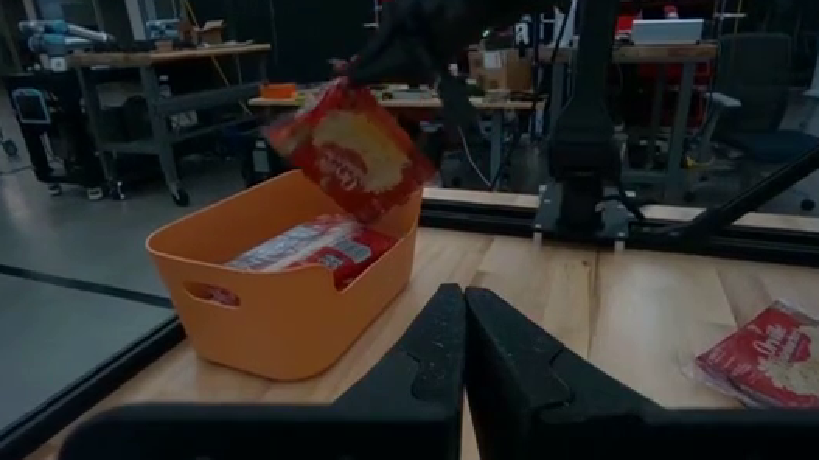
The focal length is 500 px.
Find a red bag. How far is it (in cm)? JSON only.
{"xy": [342, 140], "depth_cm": 49.8}
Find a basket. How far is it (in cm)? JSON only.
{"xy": [280, 336], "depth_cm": 42.6}
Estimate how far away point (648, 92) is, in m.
3.299
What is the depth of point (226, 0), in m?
4.971
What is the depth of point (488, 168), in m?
3.492
